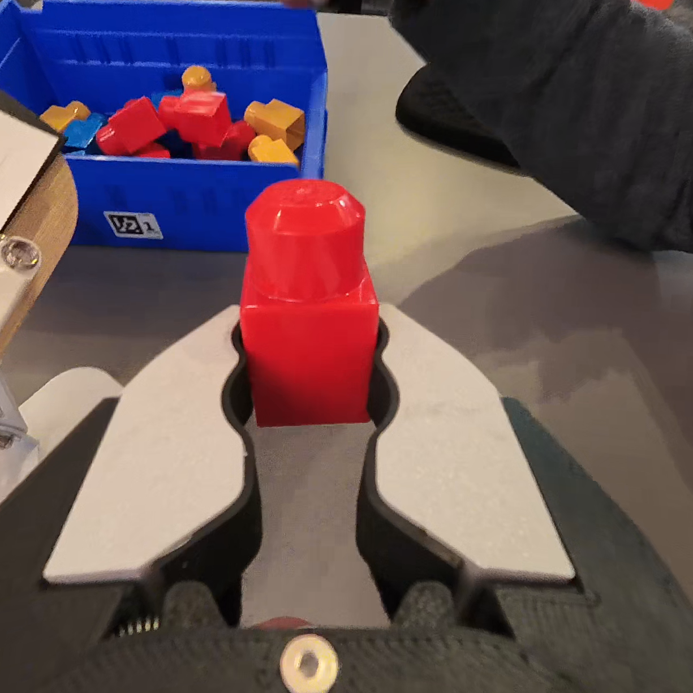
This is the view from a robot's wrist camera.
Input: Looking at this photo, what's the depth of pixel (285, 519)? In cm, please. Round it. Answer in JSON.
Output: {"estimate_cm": 29}
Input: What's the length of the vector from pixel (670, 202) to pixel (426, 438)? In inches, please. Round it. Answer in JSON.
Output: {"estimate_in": 15}
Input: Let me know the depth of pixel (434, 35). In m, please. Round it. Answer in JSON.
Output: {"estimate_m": 0.29}
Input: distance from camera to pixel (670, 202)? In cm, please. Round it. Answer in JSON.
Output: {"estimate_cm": 36}
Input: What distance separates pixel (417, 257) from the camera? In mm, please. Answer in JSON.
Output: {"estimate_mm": 402}
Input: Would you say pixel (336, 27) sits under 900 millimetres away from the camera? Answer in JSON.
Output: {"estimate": true}
